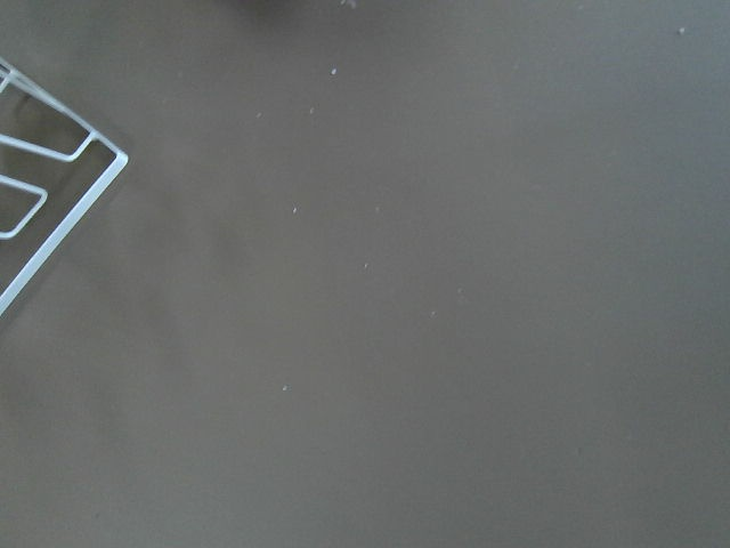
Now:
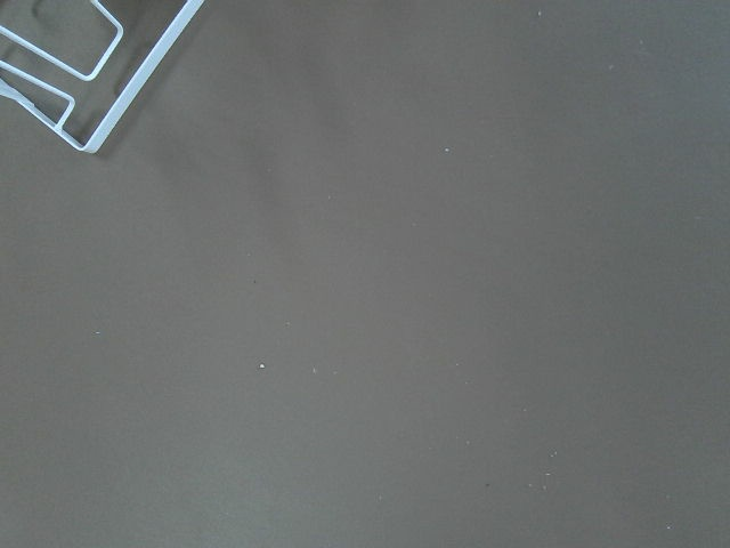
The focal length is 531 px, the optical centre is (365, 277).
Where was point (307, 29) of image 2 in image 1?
[149, 276]
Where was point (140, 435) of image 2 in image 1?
out of view
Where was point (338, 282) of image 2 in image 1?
[176, 521]
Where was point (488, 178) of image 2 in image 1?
[322, 418]
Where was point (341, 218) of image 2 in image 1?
[180, 457]
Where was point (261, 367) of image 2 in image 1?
out of view
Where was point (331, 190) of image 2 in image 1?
[170, 429]
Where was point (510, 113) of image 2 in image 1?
[340, 356]
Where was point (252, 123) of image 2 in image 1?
[95, 365]
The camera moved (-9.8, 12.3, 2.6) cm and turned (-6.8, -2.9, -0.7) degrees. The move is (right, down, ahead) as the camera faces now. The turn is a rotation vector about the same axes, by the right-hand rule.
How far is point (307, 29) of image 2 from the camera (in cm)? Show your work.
In image 1: (149, 276)
Lens distortion: small
Corrected for the turn = (149, 276) rotated by (6.8, 2.9, 0.7) degrees = (179, 211)
Parallax in y = 211 - 29 = 182 px
Pixels from centre = 211 - 277 = -66 px
Depth = (focal length * move down - pixels from centre * move ahead) / parallax = (531 * 12.3 - (-66) * 2.6) / 182 = (6531.3 - (-171.6)) / 182 = 6702.9 / 182 = 36.8 cm
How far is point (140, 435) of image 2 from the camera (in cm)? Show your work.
In image 1: out of view, so can't triangulate
Estimated depth: about 39.4 cm
